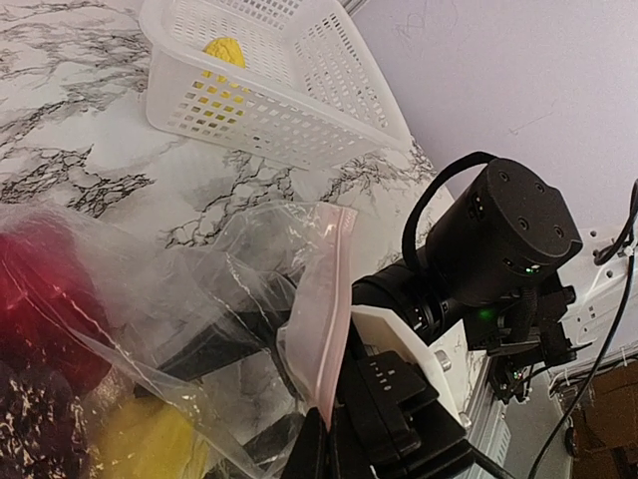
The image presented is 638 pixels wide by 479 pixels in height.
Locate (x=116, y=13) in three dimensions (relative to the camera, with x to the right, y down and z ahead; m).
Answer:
(-0.234, -0.260, 0.263)

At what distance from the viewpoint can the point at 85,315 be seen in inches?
6.65

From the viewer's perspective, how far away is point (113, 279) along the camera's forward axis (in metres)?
0.19

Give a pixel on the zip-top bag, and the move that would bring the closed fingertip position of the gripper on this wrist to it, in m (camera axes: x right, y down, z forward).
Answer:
(209, 284), offset (-0.082, -0.026, 0.132)

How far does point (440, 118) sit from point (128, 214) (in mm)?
633

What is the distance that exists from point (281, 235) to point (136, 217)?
11.5 centimetres

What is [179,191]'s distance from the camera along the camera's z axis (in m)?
0.24

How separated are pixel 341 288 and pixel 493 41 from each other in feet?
2.22

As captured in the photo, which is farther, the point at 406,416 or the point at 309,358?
the point at 309,358

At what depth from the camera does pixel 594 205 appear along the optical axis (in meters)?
0.52

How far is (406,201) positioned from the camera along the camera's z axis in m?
0.49

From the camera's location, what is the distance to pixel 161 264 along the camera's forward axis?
210 millimetres

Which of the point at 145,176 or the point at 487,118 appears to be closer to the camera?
the point at 145,176

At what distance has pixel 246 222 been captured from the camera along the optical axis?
0.27 m

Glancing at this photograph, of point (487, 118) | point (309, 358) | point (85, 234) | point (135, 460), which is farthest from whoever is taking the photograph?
point (487, 118)

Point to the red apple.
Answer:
[40,290]

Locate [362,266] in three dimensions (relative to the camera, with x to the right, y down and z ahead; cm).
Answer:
(3.9, 2.2, 35.1)

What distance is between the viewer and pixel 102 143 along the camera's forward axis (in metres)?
0.21

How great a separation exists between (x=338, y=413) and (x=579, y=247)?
142mm
